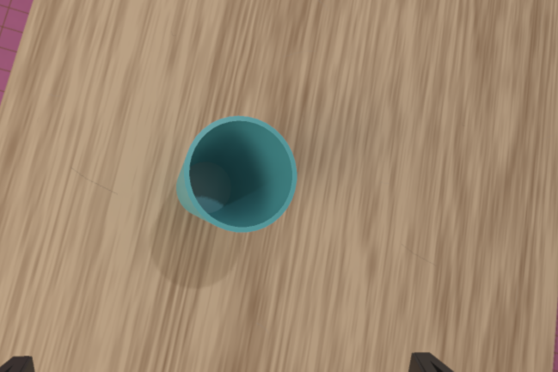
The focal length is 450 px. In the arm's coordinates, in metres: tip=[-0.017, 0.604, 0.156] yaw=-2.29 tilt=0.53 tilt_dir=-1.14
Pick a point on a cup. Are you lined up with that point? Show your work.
Cup: at (237, 174)
Going straight down, the gripper lands at: (154, 274)
Error right in the image ≈ 0.061 m
Error up in the image ≈ 0.077 m
Image right, in the arm's axes = (cos(yaw), sin(yaw)) = (cos(-2.29), sin(-2.29)) = (-0.659, -0.752)
Image up, in the arm's axes = (-sin(yaw), cos(yaw)) = (0.752, -0.659)
Move = error right × image right + error up × image up = 0.061 × (-0.659, -0.752) + 0.077 × (0.752, -0.659) = (0.018, -0.097) m
Target = tip + move = (-0.017, 0.604) + (0.018, -0.097) = (0.001, 0.507) m
Length of the move = √(0.018² + (-0.097)²) = 0.099 m
Lined up (within 0.02 m)? 0.099 ≥ 0.02, so no
